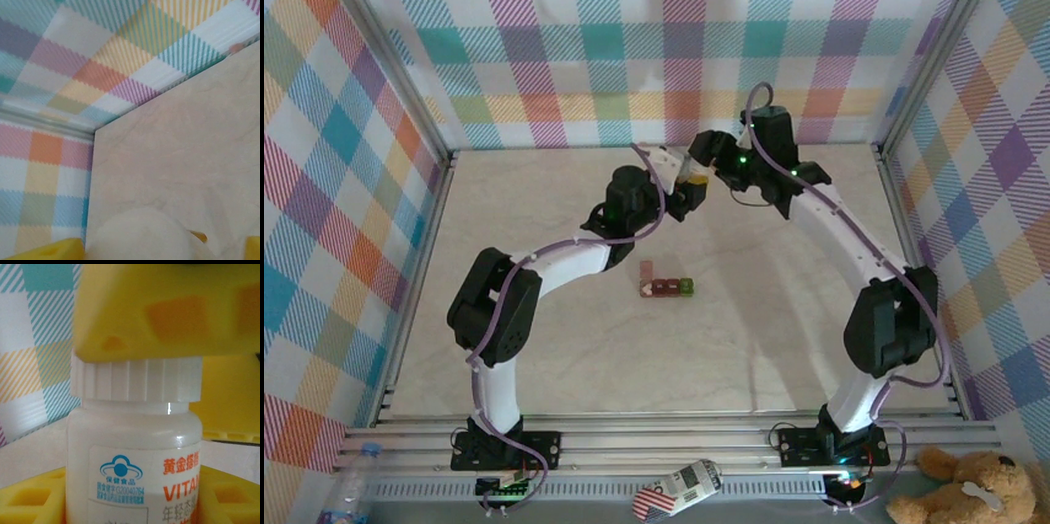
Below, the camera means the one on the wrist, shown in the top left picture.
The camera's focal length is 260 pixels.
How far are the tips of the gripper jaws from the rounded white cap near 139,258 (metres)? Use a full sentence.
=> Measured from the fingertips, the rounded white cap near 139,258 is 0.015 metres away.
